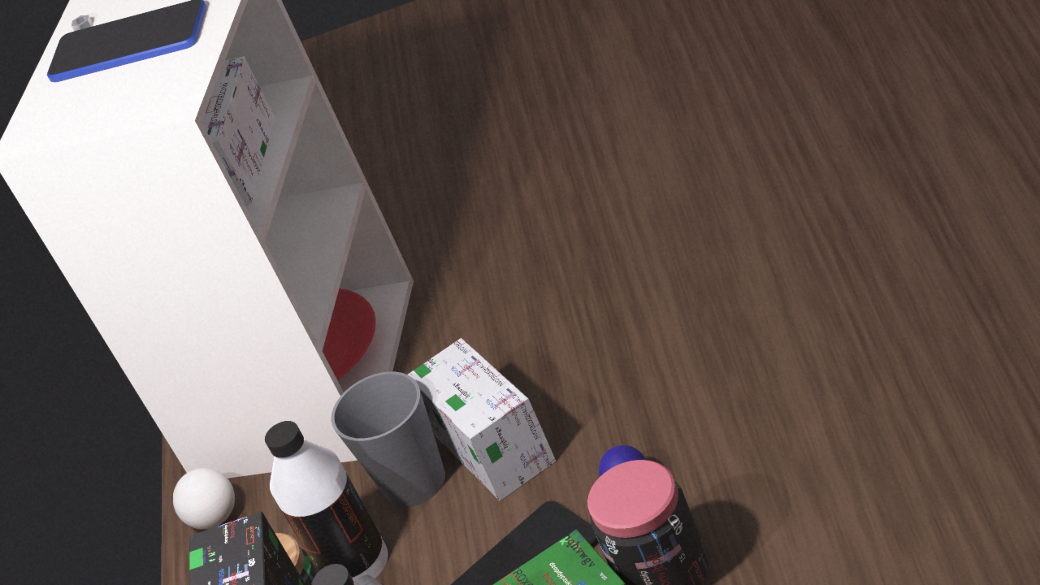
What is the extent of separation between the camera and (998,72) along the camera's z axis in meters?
1.977

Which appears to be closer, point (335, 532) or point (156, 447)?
point (335, 532)

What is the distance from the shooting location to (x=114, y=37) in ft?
5.661

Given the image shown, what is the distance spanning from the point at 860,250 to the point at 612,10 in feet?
1.845

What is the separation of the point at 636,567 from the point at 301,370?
38.7 cm

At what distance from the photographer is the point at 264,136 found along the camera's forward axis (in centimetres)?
178.2

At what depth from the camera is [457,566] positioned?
1.711m

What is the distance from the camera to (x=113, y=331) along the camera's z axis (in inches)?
69.83

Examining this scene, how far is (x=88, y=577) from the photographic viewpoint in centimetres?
291.9

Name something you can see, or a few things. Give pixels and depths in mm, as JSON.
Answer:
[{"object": "ball", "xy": [203, 498], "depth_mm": 1809}, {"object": "phone", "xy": [127, 41], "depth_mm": 1714}]

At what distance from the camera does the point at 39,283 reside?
3534 millimetres

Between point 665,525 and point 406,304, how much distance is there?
0.529 m

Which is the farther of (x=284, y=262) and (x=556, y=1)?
(x=556, y=1)

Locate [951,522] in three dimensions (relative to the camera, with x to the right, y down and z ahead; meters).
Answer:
(0.343, 0.183, 1.577)

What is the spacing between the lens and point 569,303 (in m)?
1.923

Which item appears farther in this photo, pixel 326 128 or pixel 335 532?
pixel 326 128

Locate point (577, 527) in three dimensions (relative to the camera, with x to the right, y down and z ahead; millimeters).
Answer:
(49, 200, 1689)

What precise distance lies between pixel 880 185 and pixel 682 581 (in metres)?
0.511
